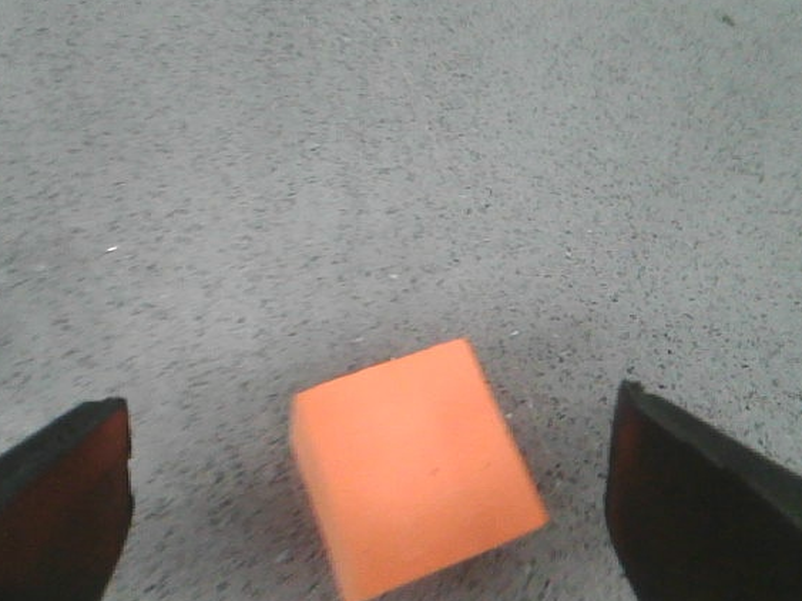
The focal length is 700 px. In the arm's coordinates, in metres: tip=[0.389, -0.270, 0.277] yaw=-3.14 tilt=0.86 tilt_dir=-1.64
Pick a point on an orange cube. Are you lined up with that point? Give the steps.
Orange cube: pixel (419, 483)
Where the gripper would land if lowered straight down: (312, 581)
Error right in the image ≈ 0.026 m
Error up in the image ≈ 0.021 m
Image right, in the arm's axes = (cos(yaw), sin(yaw)) = (cos(-3.14), sin(-3.14)) = (-1.000, -0.002)
Image up, in the arm's axes = (-sin(yaw), cos(yaw)) = (0.002, -1.000)
Move = error right × image right + error up × image up = 0.026 × (-1.000, -0.002) + 0.021 × (0.002, -1.000) = (-0.026, -0.021) m
Goal = tip + move = (0.389, -0.270) + (-0.026, -0.021) = (0.363, -0.291) m
Length of the move = √((-0.026)² + (-0.021)²) = 0.033 m
Lined up (within 0.02 m)? 0.033 ≥ 0.02, so no
